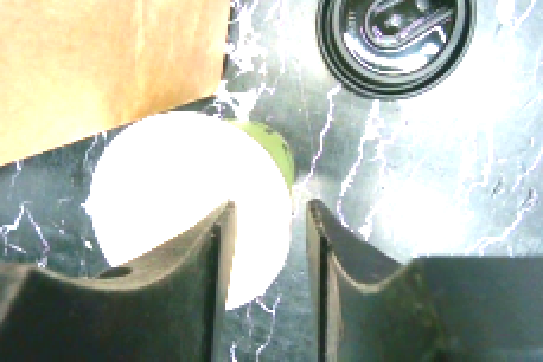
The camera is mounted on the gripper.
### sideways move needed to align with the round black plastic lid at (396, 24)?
right 6.9 centimeters

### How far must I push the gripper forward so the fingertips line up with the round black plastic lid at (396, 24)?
10.4 centimeters

